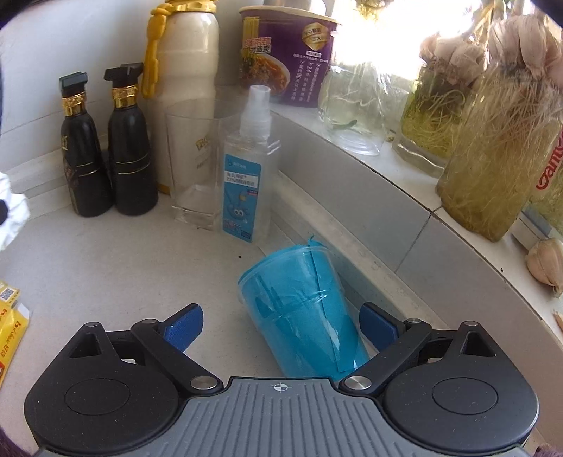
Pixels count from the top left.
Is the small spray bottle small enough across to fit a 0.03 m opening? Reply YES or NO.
NO
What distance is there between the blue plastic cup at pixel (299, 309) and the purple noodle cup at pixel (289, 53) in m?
The distance is about 0.23 m.
